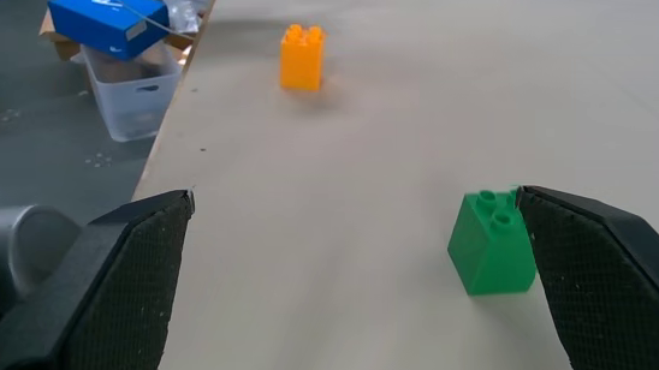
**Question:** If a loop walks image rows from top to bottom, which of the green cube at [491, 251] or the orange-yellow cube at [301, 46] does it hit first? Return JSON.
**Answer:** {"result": "the orange-yellow cube"}

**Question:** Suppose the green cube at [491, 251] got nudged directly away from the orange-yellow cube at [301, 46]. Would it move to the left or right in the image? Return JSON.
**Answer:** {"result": "right"}

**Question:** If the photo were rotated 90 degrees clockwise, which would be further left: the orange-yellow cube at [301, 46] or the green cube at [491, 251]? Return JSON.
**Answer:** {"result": "the green cube"}

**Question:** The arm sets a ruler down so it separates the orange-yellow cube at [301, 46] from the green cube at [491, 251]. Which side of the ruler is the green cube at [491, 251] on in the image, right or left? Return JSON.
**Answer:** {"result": "right"}

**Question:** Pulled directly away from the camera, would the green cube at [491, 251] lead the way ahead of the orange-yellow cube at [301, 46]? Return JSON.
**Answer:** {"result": "no"}

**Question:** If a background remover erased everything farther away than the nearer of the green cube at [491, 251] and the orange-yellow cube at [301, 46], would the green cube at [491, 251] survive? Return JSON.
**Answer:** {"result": "yes"}

